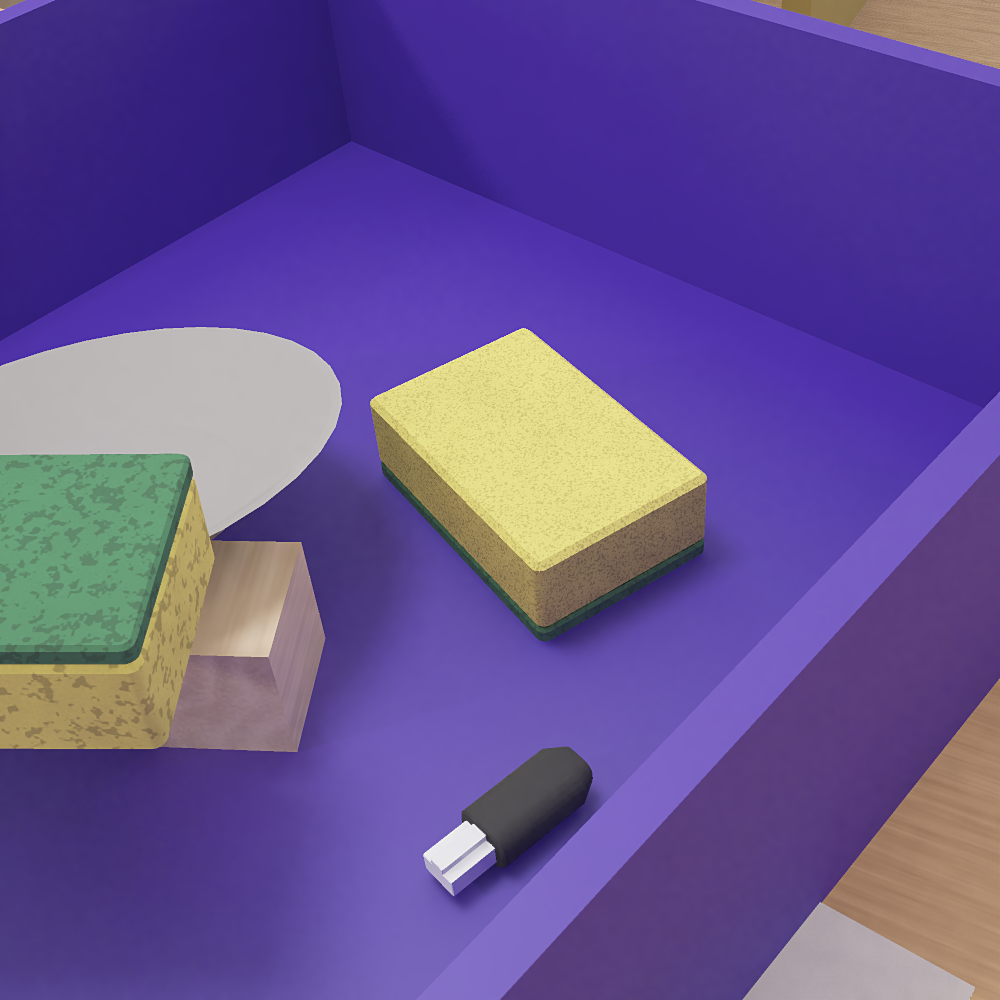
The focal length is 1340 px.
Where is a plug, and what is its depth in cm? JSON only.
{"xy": [511, 817], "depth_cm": 35.1}
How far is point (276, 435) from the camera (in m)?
0.419
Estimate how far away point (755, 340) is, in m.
0.512
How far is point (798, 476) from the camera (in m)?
0.456
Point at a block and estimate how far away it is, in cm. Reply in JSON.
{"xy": [251, 652], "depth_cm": 36.1}
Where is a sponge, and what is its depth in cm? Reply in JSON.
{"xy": [540, 481], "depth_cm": 41.4}
